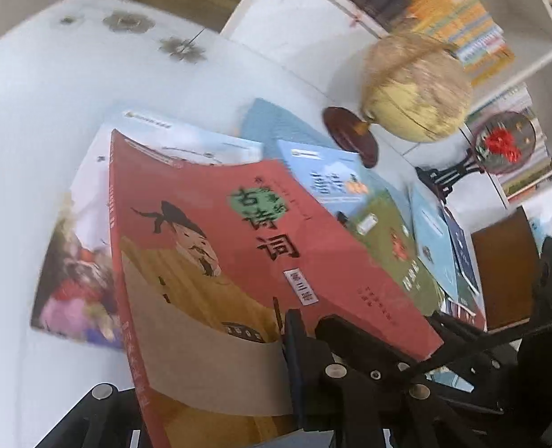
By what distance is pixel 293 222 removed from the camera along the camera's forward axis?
0.191m

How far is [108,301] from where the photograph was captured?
152mm

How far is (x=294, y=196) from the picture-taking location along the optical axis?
0.216 metres

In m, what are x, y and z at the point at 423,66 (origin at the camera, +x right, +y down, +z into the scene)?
(0.192, -0.208, 0.278)

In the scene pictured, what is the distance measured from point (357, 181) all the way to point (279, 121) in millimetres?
135

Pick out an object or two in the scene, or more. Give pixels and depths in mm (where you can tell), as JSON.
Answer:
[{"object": "pale book", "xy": [84, 262], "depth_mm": 152}, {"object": "red-flower ornament", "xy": [506, 141]}, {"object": "red book", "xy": [219, 262]}]

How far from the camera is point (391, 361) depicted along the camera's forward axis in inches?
3.95

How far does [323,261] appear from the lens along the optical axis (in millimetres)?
165

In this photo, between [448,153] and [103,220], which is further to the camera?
[448,153]

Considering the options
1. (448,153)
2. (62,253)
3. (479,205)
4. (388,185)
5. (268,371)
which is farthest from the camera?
(479,205)

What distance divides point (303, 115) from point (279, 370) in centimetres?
39.1

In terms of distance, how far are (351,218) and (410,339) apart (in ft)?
0.691

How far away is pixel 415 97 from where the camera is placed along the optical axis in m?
0.305

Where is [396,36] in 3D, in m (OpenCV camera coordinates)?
(0.176, -0.274, 0.303)

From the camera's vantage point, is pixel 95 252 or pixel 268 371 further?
pixel 95 252

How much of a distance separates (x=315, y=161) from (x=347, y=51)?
26.1 cm

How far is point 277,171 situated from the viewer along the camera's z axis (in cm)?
24.1

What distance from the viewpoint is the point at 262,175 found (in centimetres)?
23.1
